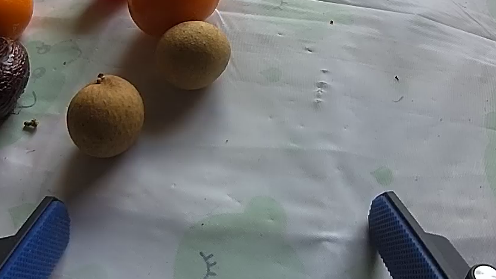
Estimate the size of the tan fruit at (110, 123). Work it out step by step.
Actual span: about 2.5 cm
Endpoints: (83, 87), (129, 148)
Apparent span = sqrt((129 - 83)^2 + (148 - 87)^2) = 76 px
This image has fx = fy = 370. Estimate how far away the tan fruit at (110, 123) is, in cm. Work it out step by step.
Distance from the camera = focal length * actual span / apparent span = 370 * 2.5 / 76 = 12.2 cm
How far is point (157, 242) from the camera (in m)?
0.107
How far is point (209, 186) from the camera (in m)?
0.118
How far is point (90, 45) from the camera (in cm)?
15.7
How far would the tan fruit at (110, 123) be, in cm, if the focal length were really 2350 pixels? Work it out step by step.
Distance from the camera = focal length * actual span / apparent span = 2350 * 2.5 / 76 = 77.3 cm
